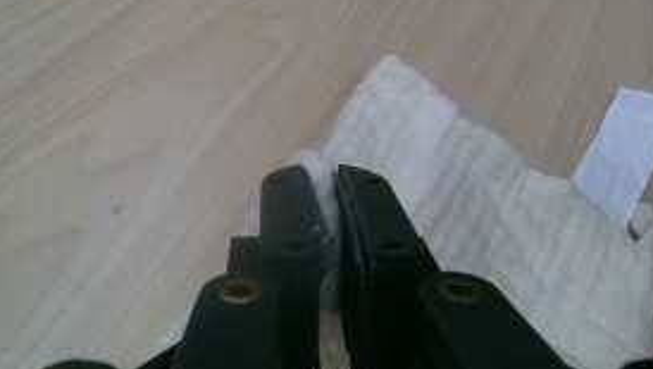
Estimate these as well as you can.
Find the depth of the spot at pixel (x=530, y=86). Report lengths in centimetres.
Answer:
From where the picture was taken, the spot at pixel (x=530, y=86) is about 26.6 centimetres away.
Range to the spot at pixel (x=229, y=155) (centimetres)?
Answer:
Relative to the camera, the spot at pixel (x=229, y=155) sits at a depth of 19.1 centimetres.
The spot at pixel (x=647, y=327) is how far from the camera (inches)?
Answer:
From where the picture was taken, the spot at pixel (x=647, y=327) is about 8.1 inches away.
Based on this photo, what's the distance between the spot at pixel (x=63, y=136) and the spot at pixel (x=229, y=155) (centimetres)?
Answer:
As the crow flies, the spot at pixel (x=63, y=136) to the spot at pixel (x=229, y=155) is 5.9 centimetres.
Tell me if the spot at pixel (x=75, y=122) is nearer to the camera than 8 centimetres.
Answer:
no
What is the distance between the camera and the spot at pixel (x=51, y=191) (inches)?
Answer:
The z-distance from the camera to the spot at pixel (x=51, y=191) is 6.4 inches.
